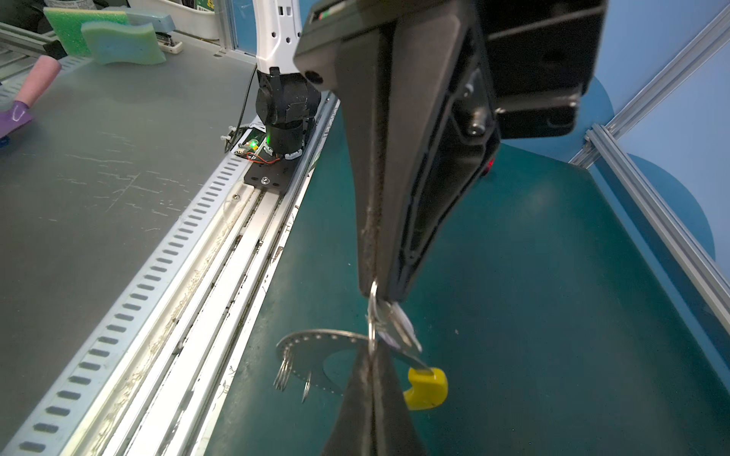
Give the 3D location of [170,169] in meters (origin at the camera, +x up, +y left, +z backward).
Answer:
(0.055, 0.302, -0.392)

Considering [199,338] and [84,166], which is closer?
[199,338]

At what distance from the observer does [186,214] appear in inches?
13.98

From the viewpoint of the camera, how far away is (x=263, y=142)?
457 mm

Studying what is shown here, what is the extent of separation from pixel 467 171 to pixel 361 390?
80 millimetres

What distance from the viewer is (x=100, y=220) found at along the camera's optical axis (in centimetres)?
32.3

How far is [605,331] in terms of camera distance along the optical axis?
40.3cm

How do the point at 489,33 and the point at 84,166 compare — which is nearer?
the point at 489,33

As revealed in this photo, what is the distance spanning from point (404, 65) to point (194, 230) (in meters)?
0.371

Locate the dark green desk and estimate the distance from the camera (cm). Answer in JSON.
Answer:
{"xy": [554, 316], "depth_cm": 39.8}

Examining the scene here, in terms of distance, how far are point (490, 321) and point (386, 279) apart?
35.5cm

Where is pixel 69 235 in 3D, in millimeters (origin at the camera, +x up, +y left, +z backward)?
(-31, 355, -304)

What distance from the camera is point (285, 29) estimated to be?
320mm

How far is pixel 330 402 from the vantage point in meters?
0.270

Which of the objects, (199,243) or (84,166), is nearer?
(199,243)

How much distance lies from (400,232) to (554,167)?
2.517 ft

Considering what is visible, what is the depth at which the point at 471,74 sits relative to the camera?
0.076 meters

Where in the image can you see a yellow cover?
[426, 388]

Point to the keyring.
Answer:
[312,342]

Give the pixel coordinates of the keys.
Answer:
(394, 327)

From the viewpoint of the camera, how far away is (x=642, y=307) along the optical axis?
45.1 cm
